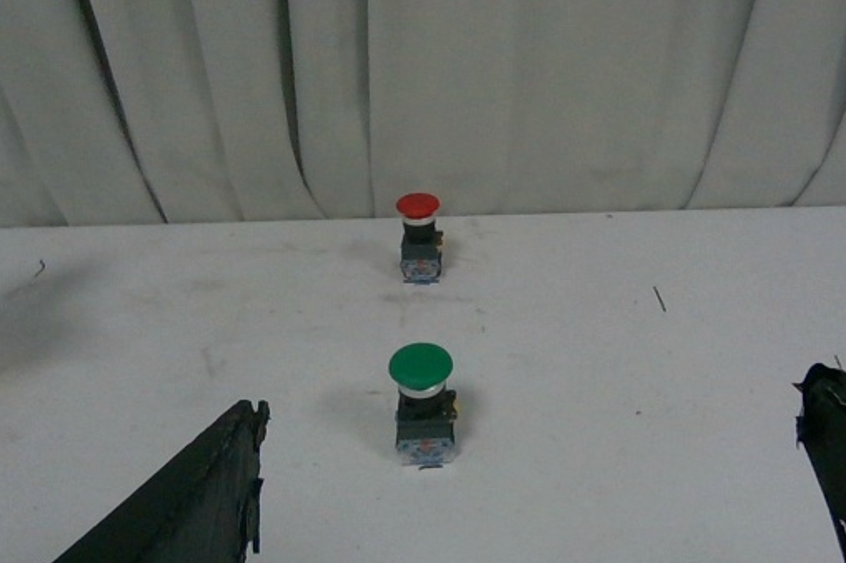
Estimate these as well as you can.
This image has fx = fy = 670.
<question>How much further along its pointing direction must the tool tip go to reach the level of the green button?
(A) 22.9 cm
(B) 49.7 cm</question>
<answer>A</answer>
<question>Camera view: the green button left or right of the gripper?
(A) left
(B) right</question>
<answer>A</answer>
